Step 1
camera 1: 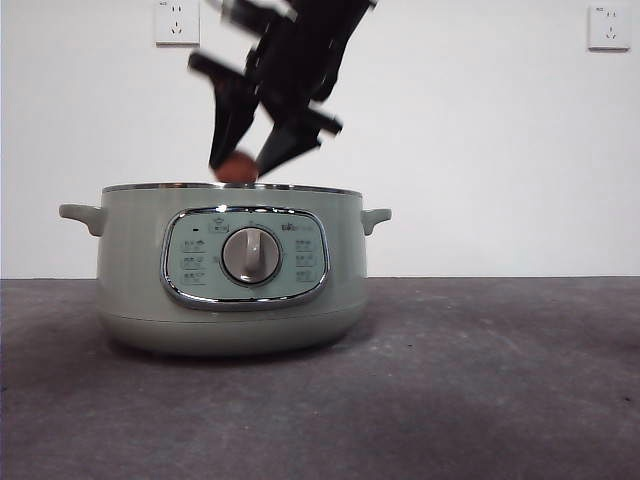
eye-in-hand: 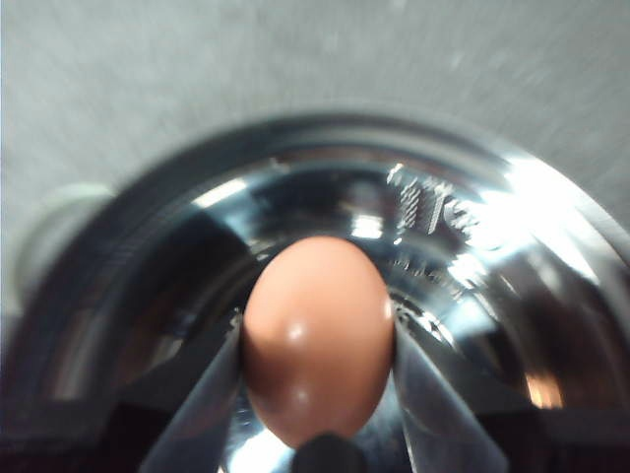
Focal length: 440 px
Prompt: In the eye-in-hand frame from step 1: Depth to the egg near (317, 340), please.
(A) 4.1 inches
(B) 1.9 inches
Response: (A)

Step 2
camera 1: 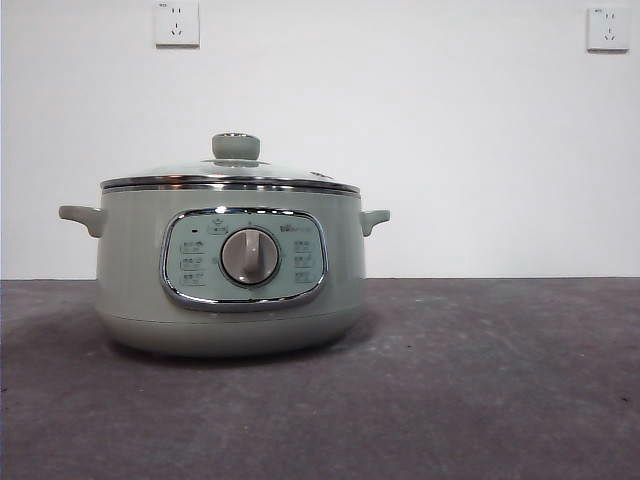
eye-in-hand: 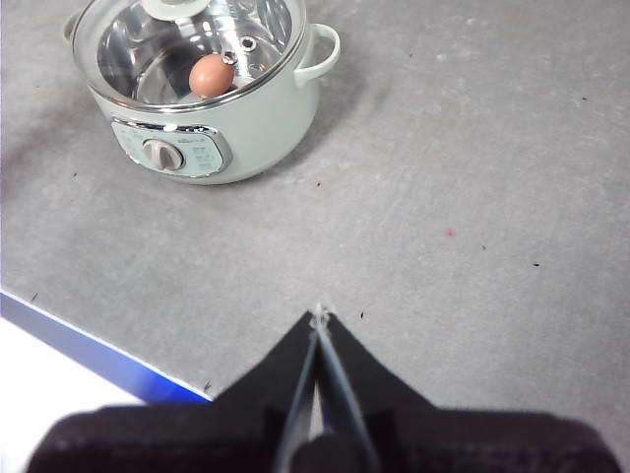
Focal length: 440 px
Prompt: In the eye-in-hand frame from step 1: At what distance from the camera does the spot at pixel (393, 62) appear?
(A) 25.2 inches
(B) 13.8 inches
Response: (B)

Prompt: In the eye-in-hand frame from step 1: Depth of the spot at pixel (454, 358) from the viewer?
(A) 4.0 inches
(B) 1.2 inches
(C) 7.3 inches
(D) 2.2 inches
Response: (A)

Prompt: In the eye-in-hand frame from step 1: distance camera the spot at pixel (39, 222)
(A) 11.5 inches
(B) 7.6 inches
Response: (B)

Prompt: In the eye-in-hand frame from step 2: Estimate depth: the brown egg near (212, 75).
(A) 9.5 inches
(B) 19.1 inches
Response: (B)

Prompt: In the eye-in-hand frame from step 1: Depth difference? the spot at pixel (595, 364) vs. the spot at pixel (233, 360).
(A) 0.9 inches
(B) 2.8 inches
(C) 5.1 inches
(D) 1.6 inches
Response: (D)

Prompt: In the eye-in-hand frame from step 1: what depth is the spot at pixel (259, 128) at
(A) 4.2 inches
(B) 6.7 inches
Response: (B)

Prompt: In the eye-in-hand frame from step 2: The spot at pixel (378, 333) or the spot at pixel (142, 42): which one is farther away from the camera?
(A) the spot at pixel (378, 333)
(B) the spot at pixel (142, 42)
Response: (B)

